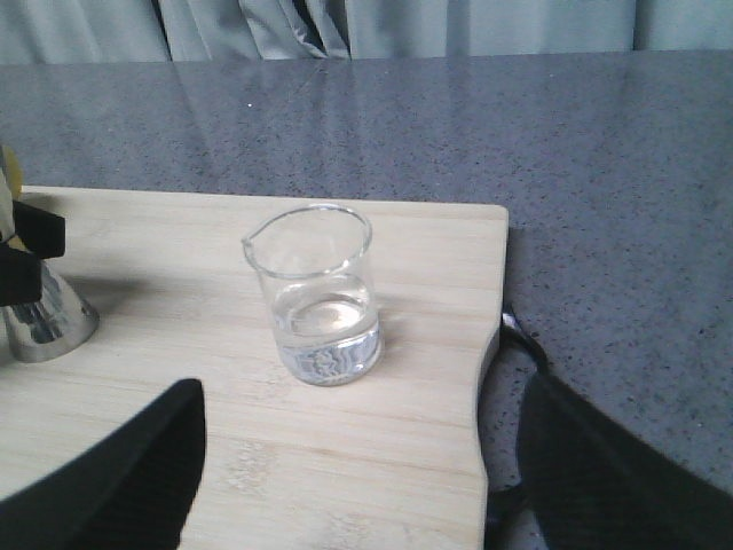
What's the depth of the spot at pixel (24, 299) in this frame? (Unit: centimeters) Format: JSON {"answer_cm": 24.0}
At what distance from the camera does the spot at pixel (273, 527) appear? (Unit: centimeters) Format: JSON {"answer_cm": 18.4}
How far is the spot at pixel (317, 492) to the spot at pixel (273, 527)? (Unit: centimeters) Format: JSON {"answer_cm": 1.8}
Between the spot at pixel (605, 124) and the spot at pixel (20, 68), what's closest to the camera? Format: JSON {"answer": "spot at pixel (605, 124)"}
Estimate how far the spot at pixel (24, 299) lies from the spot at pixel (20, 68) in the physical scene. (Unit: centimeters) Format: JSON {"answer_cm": 65.1}
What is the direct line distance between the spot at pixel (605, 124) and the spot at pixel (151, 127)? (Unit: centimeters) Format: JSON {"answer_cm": 39.8}
